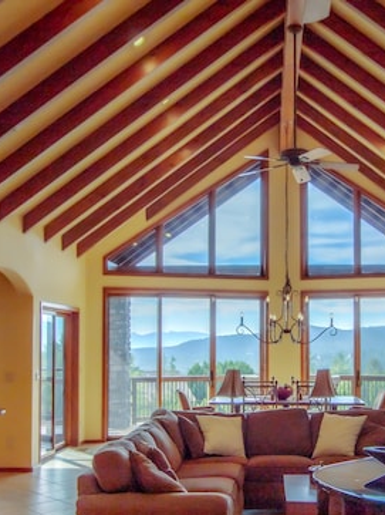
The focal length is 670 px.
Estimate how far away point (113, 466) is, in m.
4.320
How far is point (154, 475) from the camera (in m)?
4.328
